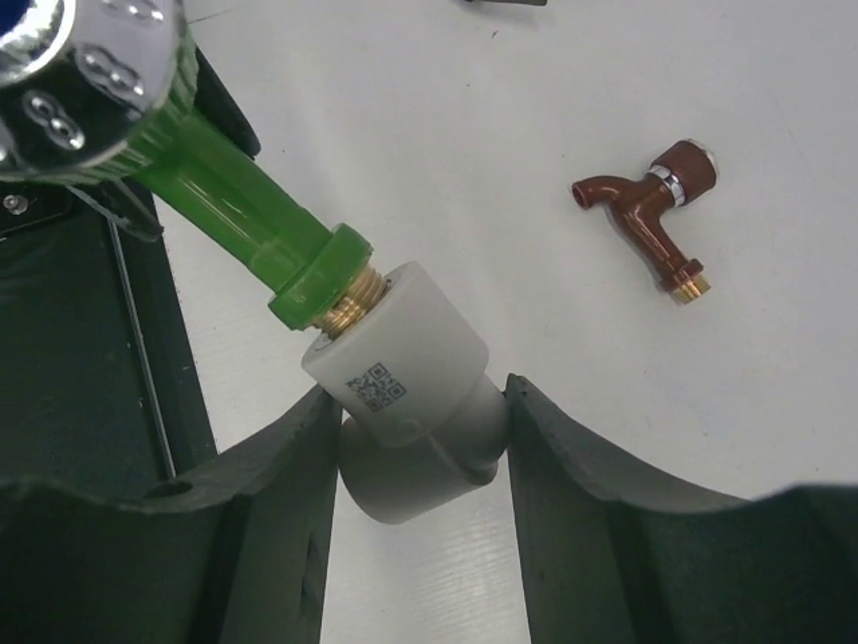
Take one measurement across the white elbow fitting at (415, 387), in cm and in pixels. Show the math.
Physical size: about 3.4 cm
Endpoints: (352, 416), (487, 356)
Apparent size = sqrt((487 - 352)^2 + (416 - 356)^2) = 148 px
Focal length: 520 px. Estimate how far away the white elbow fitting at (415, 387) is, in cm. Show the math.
Distance = focal length * physical size / apparent size = 520 * 3.4 / 148 = 11.9 cm
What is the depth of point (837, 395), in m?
0.334
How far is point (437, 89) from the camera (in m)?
0.376
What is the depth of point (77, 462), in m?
0.326
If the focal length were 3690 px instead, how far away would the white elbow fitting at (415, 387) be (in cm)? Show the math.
Distance = focal length * physical size / apparent size = 3690 * 3.4 / 148 = 84.8 cm
